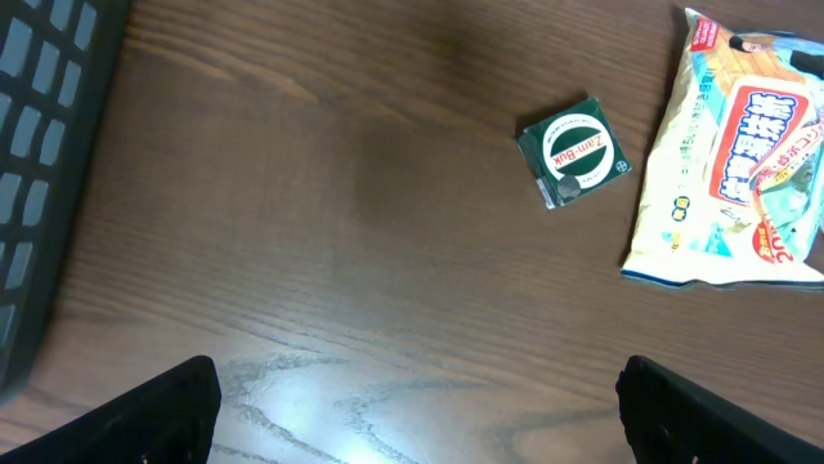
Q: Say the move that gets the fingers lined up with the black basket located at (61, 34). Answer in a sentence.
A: In the wrist camera view, aligning the jaws with the black basket located at (61, 34) takes a move of 195 mm to the left and 70 mm up.
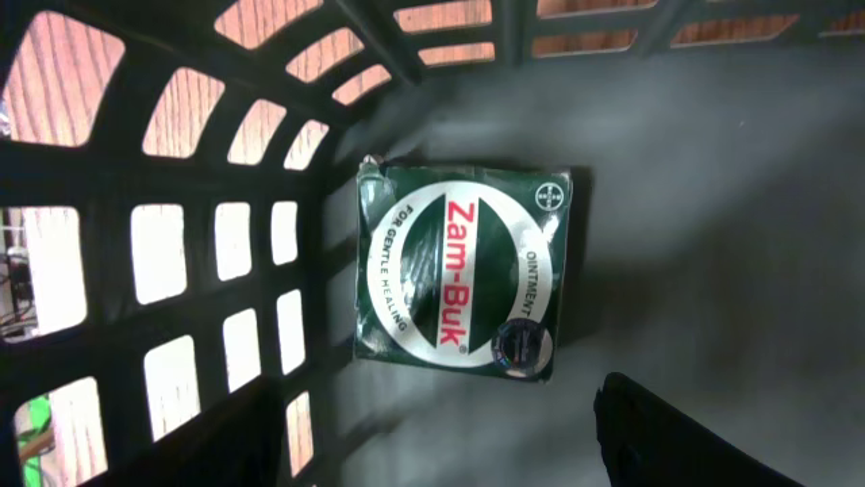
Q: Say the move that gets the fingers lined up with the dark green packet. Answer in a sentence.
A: In the wrist camera view, aligning the jaws with the dark green packet takes a move of 9 mm to the right and 18 mm up.
